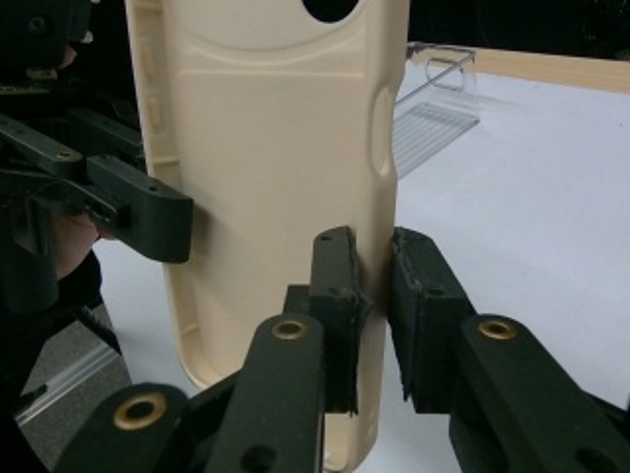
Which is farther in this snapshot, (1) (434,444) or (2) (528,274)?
(2) (528,274)

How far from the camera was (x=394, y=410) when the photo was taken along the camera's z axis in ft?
0.814

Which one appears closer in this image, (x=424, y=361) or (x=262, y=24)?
(x=424, y=361)

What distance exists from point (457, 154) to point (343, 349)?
14.74 inches

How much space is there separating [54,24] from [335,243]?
0.554 feet

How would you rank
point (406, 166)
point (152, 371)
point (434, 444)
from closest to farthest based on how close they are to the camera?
point (434, 444), point (152, 371), point (406, 166)

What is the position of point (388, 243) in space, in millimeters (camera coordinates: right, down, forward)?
(16, 2, 93)

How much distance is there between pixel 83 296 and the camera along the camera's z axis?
255 millimetres

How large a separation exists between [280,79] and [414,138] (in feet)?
1.228

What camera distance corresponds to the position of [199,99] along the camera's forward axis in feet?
0.393

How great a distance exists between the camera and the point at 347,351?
72mm

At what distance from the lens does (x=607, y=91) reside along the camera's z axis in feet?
1.414

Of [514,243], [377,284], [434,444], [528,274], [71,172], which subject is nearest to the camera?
[377,284]

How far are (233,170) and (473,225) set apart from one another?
25.8 cm

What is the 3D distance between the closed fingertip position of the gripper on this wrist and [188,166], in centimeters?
6.4

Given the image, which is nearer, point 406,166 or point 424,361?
point 424,361

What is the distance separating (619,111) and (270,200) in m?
0.397

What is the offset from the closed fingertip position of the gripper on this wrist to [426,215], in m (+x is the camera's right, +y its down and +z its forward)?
(0.081, -0.024, 0.248)

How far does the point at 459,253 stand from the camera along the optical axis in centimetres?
31.8

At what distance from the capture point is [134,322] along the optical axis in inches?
15.43

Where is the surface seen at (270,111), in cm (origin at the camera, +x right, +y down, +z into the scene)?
(-1.1, -3.1, 10.6)

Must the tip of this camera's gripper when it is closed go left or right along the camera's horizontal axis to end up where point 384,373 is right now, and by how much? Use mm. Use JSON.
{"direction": "right", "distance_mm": 31}

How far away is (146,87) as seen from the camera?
11.9 centimetres

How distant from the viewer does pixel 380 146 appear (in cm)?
8.0

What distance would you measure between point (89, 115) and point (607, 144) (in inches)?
14.88

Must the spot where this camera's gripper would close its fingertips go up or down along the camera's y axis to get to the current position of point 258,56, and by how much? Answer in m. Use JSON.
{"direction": "up", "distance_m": 0.049}

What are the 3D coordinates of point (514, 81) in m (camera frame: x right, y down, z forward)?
(0.225, -0.174, 0.470)
